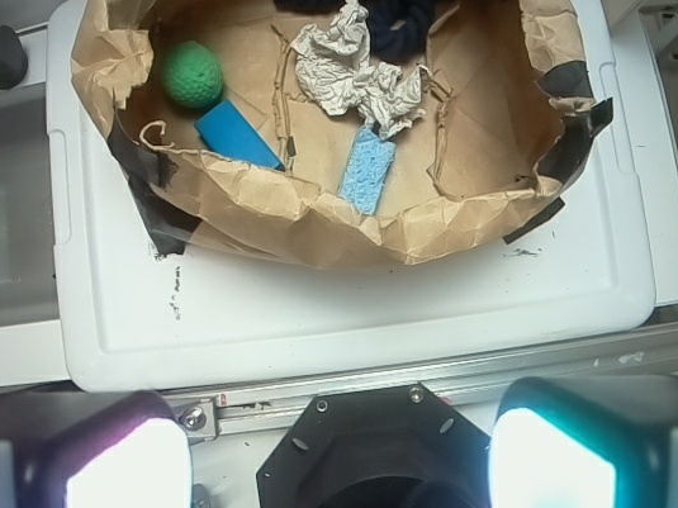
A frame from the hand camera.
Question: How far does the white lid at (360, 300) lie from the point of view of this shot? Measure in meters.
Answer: 0.283 m

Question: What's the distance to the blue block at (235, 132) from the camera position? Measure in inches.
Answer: 10.8 in

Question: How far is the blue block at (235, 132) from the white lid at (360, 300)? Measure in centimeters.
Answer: 13.9 cm

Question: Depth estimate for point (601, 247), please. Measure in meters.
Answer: 0.292 m

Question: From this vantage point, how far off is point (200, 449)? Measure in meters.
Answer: 0.271 m

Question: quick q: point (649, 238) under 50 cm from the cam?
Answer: yep

